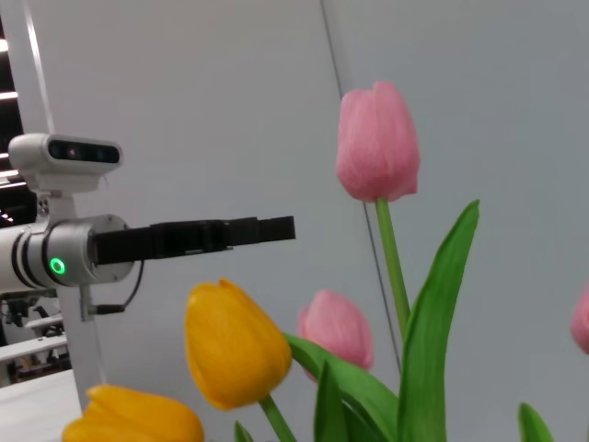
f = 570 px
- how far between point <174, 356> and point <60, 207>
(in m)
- Somewhere around 0.259 m.
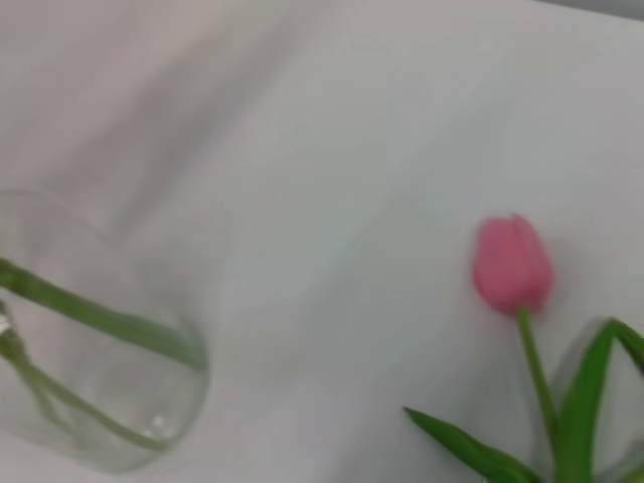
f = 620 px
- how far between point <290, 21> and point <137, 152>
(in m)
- Somewhere around 0.126 m.
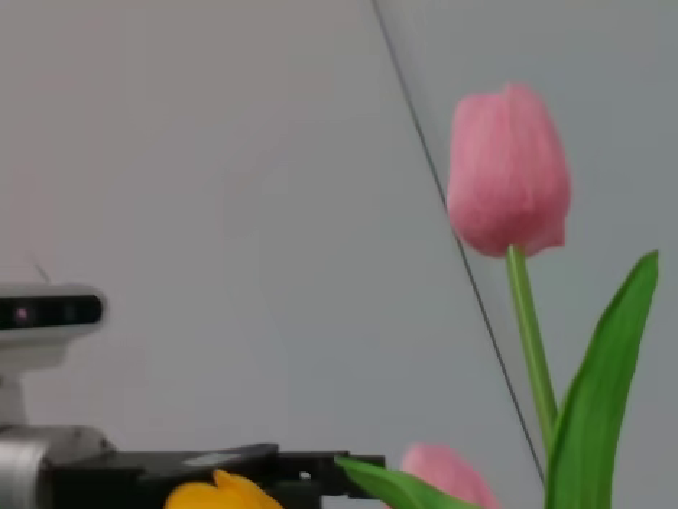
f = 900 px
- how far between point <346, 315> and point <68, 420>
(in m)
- Somewhere around 0.222 m.
